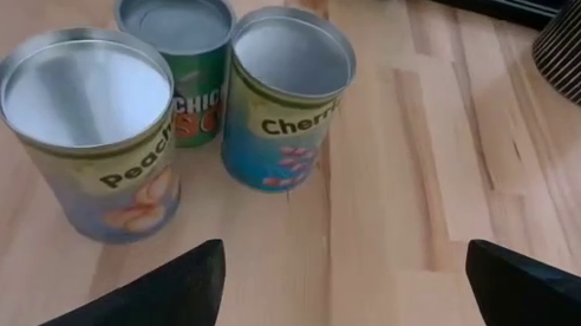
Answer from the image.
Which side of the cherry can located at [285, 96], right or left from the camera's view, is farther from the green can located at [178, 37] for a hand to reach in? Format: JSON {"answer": "right"}
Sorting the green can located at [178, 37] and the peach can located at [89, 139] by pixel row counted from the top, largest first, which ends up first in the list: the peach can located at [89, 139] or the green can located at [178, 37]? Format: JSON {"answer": "the peach can"}
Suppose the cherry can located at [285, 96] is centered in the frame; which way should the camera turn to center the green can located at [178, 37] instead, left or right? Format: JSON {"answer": "left"}
